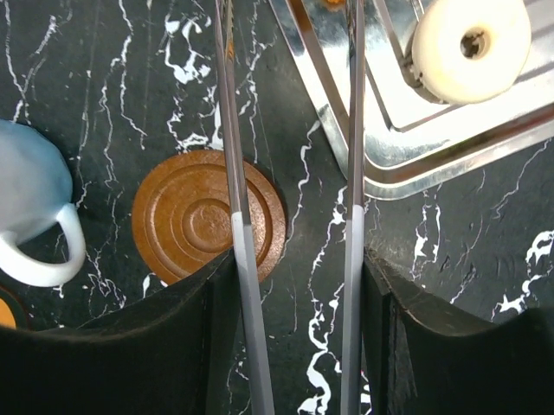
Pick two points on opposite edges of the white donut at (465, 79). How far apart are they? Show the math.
Physical size ≈ 6.8 cm
Edges: (411, 51), (528, 51)
Apparent size = 528 − 411 = 117 px
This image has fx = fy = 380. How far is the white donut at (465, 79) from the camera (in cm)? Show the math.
Depth = focal length × physical size / apparent size = 380 × 6.8 / 117 = 22.1 cm
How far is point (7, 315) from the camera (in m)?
0.295
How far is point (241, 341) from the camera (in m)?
0.301
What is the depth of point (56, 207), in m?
0.249
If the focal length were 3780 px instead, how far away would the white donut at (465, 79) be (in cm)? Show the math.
Depth = focal length × physical size / apparent size = 3780 × 6.8 / 117 = 219.7 cm
